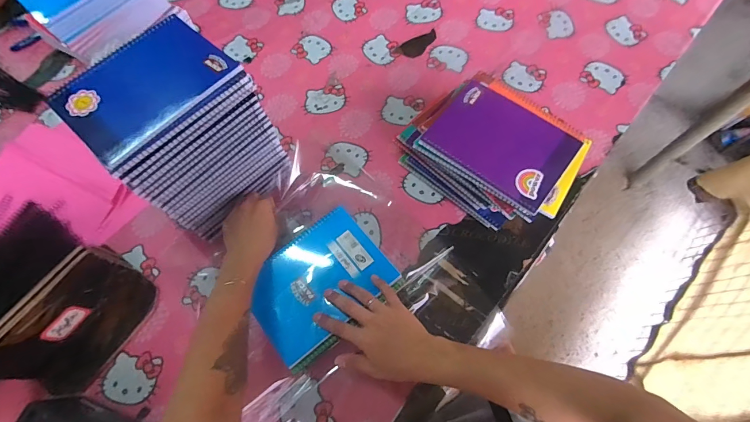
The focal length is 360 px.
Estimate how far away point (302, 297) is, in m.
0.53
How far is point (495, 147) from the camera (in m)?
0.54
